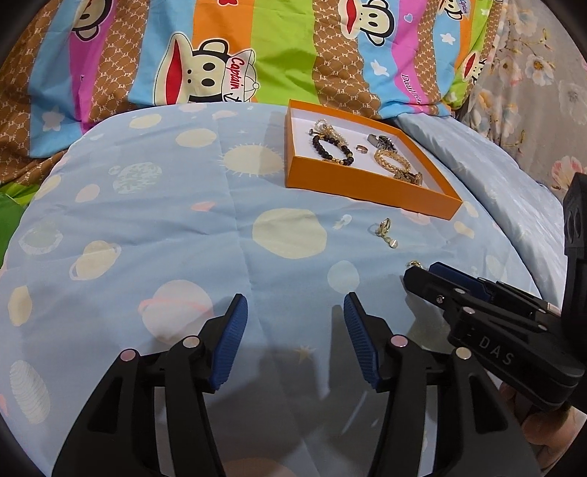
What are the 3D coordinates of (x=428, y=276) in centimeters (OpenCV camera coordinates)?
(9.1, 2.6, 13.4)

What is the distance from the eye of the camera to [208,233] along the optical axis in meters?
0.150

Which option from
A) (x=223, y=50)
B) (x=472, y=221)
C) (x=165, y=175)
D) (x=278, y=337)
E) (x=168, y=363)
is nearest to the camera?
(x=168, y=363)

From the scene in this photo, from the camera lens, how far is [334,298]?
138 mm

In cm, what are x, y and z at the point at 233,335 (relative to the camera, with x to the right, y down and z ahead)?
(-2.7, 4.3, 9.3)

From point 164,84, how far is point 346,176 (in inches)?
15.82

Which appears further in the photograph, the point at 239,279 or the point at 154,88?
the point at 154,88

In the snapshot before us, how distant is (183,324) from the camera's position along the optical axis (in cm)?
10.8

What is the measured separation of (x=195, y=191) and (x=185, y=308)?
0.102 meters

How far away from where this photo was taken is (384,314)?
5.38 inches

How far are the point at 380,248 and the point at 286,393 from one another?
0.129 meters

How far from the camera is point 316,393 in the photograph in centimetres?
9.8

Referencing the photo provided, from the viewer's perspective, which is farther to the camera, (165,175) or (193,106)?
(193,106)

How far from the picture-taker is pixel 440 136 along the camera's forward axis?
402 millimetres

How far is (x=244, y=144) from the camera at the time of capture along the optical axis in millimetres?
240

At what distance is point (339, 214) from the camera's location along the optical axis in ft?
0.623

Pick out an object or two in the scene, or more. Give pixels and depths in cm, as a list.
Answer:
- sheet (146, 237): 13.6 cm
- box (368, 182): 19.6 cm

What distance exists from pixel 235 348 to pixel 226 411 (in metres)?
0.036
